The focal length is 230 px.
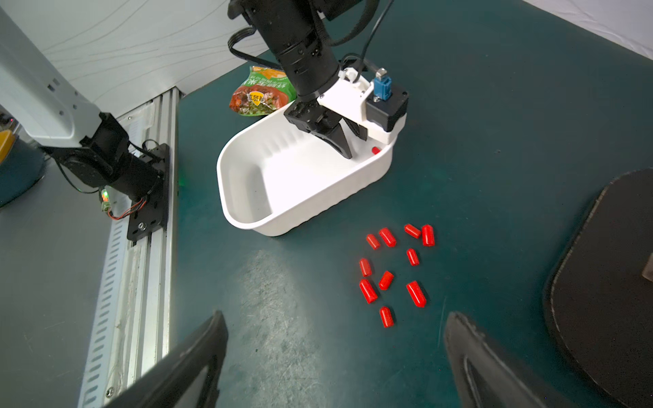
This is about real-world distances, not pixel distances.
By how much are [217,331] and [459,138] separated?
36.9 centimetres

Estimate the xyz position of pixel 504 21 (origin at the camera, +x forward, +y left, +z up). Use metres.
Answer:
(0.434, -0.328, 0.316)

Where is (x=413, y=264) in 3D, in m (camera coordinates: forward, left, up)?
(0.273, -0.097, -0.073)

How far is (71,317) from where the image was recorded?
0.367 metres

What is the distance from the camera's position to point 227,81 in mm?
598

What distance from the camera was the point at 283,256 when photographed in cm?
32.4

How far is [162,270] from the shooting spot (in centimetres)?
36.5

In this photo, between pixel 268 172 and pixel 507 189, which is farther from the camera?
pixel 268 172

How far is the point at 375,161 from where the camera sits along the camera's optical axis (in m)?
0.284

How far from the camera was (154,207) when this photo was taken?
0.418m

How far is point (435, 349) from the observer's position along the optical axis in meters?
0.233

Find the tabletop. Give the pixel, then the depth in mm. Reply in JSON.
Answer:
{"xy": [495, 106], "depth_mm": 350}

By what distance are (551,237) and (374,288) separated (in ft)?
0.661

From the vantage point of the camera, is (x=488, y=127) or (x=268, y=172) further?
(x=268, y=172)

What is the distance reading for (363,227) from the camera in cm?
31.4

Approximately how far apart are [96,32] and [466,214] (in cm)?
80.8

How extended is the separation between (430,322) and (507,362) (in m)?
0.206

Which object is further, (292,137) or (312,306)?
(292,137)
